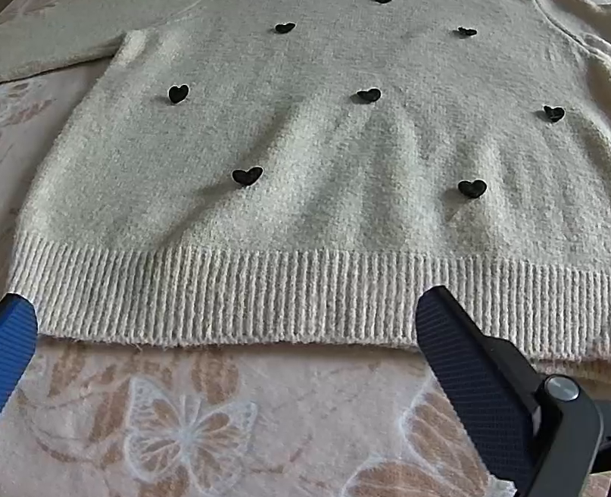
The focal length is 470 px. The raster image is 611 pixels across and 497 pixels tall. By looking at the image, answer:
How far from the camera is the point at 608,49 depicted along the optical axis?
40.5 centimetres

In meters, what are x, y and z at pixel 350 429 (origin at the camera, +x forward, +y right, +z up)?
(0.233, 0.026, -0.096)

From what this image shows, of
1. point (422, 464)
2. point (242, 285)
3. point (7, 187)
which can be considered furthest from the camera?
point (7, 187)

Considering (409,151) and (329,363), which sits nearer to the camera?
(329,363)

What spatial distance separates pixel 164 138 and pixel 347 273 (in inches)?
7.00

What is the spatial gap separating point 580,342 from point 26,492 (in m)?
0.33

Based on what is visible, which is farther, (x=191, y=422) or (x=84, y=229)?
(x=84, y=229)

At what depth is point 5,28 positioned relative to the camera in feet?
1.47

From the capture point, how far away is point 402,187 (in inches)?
12.08

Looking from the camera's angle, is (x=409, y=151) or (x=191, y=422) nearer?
(x=191, y=422)

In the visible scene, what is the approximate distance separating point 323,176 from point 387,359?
131 millimetres

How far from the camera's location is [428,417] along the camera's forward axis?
9.19 inches

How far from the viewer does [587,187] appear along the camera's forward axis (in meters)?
0.31

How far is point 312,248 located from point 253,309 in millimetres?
52

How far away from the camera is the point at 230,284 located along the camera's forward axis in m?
0.26

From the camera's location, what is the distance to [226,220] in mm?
287

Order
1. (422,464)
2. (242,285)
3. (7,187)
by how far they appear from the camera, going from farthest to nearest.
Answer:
(7,187)
(242,285)
(422,464)

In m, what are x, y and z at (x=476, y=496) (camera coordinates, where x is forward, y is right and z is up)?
(0.207, 0.093, -0.132)

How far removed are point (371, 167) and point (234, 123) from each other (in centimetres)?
11.3

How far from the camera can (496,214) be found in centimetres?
30.0

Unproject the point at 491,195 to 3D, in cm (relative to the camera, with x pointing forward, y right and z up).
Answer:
(31.0, 13.3, 3.2)

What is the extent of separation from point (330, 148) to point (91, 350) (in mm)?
210

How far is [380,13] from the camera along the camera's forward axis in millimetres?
445
